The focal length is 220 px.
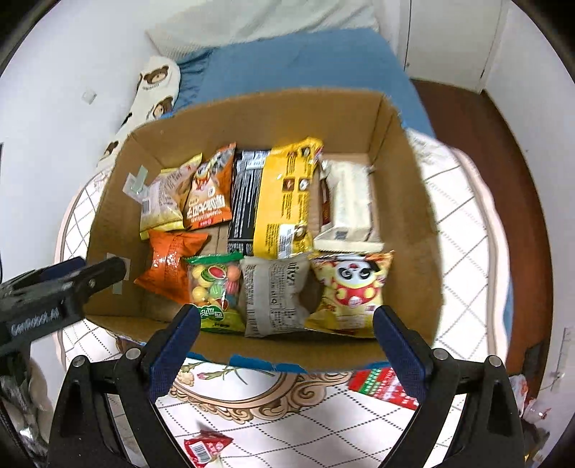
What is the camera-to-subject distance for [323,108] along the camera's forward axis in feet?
0.69

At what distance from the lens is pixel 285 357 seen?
14.1 cm

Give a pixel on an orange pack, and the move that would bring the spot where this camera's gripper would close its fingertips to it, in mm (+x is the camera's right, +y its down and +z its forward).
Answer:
(169, 263), offset (-133, -15, 98)

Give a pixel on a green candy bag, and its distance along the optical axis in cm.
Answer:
(216,284), 22.5 cm

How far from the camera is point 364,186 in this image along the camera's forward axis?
22.7cm

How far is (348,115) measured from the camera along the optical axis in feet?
0.71

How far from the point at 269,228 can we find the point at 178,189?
0.14 metres

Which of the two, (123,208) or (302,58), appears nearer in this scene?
(123,208)

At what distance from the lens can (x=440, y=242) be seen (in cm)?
13.2

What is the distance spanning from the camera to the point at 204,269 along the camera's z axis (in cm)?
23.2

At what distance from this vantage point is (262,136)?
256mm

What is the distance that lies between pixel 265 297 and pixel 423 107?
37.59 inches

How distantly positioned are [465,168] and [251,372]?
45.1cm

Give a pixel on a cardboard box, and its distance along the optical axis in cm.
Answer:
[413,230], 16.8 cm

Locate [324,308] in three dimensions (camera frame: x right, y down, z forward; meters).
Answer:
(0.036, 0.059, 0.198)

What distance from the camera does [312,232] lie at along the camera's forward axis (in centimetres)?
23.8

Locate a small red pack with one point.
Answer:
(205, 446)

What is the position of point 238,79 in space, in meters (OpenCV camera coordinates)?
(-0.237, -0.826, 0.865)

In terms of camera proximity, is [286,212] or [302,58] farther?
[302,58]

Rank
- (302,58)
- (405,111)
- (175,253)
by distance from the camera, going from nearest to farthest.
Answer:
(175,253) < (405,111) < (302,58)

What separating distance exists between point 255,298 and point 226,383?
12.7cm

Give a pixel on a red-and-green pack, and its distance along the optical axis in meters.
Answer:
[381, 387], 0.193 meters
